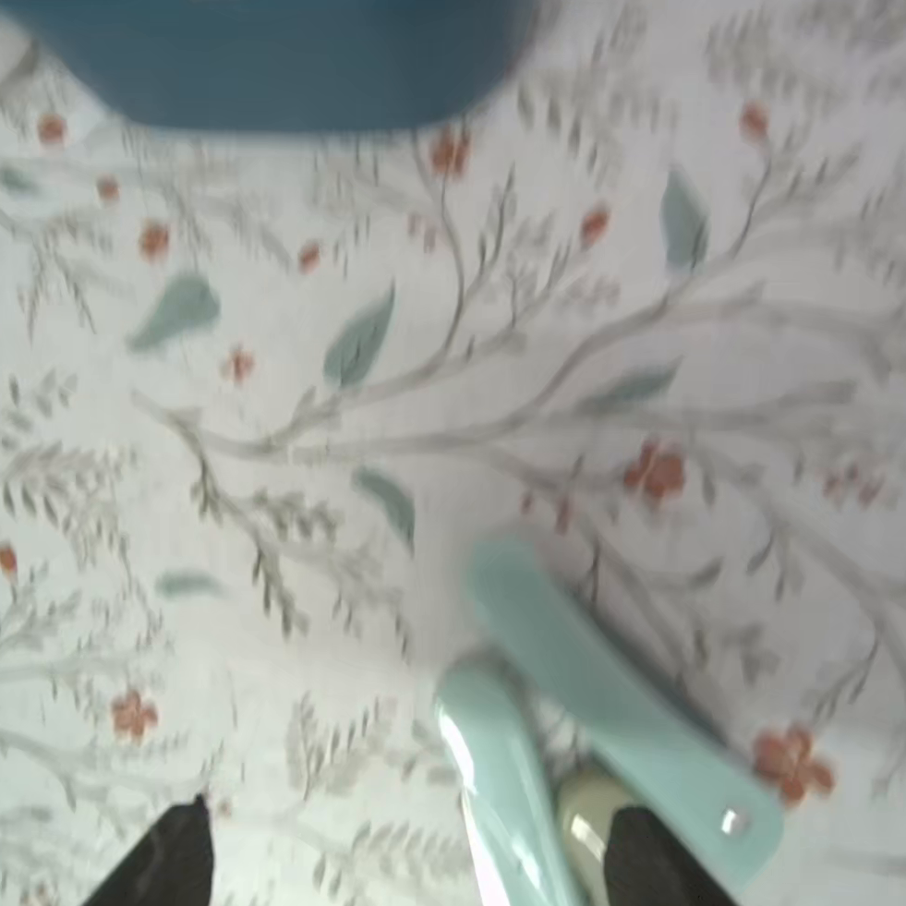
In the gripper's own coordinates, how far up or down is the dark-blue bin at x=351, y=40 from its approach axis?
Up: 0.111 m.
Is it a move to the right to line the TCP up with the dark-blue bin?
No.
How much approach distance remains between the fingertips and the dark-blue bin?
0.106 m.
